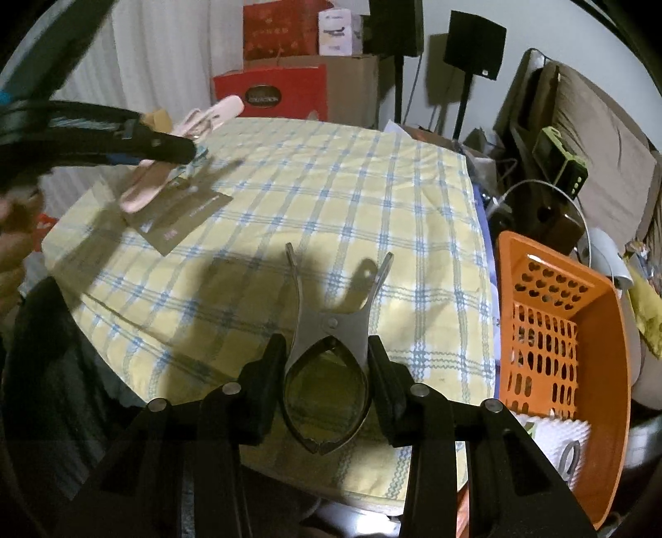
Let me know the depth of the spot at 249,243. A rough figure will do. 19 cm
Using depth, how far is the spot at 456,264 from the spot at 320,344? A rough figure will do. 12 cm
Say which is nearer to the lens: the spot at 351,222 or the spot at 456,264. The spot at 456,264
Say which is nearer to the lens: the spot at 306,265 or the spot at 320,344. The spot at 320,344
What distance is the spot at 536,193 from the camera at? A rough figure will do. 32 cm
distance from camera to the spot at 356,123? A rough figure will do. 65 cm
